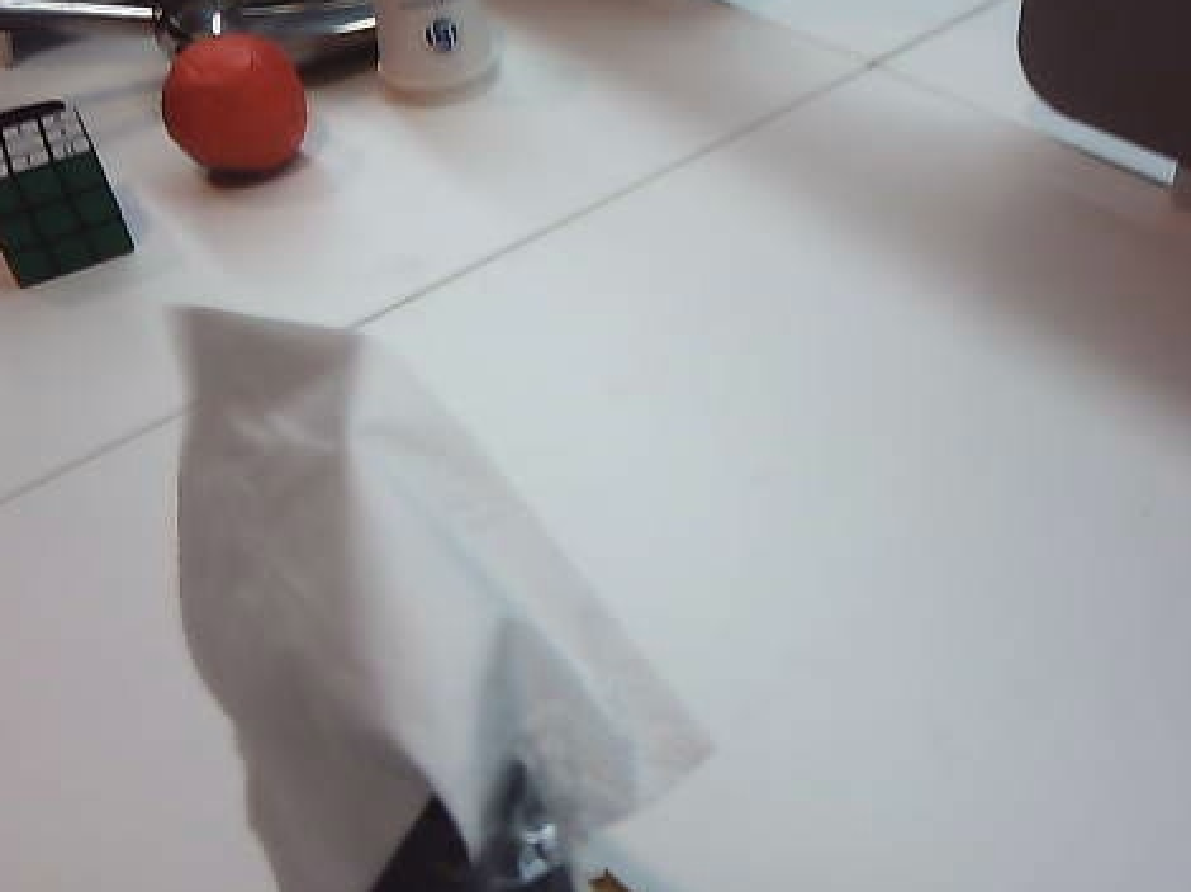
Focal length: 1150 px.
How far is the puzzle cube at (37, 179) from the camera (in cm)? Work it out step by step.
Actual span ~ 7.6 cm
Edge pixels: (16, 125), (72, 269)
Span in the image = sqrt((72 - 16)**2 + (269 - 125)**2) = 155 px
Distance = focal length * actual span / span in the image = 1150 * 7.6 / 155 = 56.4 cm
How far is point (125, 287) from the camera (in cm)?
56.7
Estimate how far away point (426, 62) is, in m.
0.673
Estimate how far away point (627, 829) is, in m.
0.332
